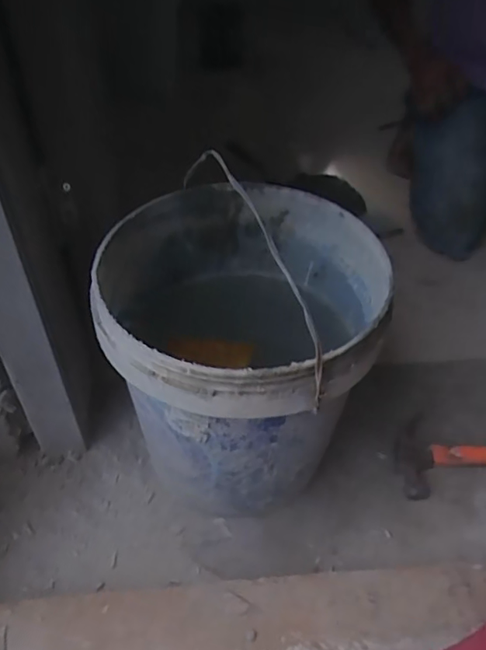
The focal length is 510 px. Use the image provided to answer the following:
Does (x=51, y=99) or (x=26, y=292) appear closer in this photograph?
(x=26, y=292)

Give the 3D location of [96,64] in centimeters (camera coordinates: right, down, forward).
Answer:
(-36.5, -64.8, 127.0)

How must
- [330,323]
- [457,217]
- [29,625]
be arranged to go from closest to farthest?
[29,625]
[330,323]
[457,217]

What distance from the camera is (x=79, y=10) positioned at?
1.324 metres

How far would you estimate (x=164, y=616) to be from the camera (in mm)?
519

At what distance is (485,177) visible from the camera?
1.104 meters

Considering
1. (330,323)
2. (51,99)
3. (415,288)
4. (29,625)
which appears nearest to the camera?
(29,625)

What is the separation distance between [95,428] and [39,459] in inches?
3.32

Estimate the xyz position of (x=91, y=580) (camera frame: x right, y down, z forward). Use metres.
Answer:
(-0.178, 0.299, 0.601)

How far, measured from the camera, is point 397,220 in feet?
3.866

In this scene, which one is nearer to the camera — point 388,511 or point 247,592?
point 247,592

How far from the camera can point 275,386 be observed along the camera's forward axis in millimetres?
432

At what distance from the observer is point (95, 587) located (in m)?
0.595

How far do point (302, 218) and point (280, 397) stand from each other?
0.278m

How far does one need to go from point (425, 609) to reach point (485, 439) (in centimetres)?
33.4

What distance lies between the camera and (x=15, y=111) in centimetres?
51.6

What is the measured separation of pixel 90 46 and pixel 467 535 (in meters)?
1.319

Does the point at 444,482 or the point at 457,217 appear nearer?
the point at 444,482

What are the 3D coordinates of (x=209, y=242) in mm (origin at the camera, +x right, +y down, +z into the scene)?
(-45, -109, 673)

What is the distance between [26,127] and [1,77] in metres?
0.053

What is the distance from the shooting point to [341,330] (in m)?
0.639

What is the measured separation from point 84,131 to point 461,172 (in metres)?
0.988

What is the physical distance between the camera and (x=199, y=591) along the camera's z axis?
53.8cm
